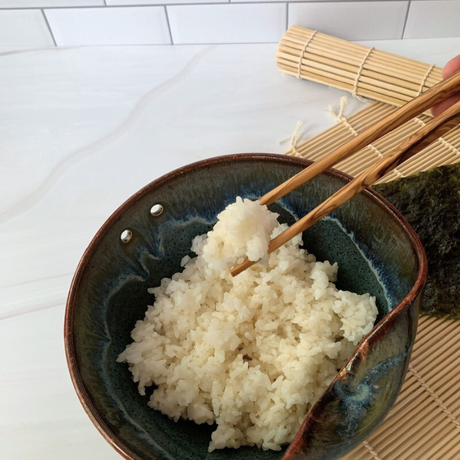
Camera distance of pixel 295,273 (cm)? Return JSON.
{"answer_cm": 36.0}
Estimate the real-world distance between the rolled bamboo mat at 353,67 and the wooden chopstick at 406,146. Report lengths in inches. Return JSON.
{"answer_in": 6.9}
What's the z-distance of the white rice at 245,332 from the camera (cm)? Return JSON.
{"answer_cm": 34.5}
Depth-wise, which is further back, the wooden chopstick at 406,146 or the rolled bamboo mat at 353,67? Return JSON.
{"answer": "rolled bamboo mat"}
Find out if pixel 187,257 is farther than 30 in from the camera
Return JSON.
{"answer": false}
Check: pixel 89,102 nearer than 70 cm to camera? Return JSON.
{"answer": true}
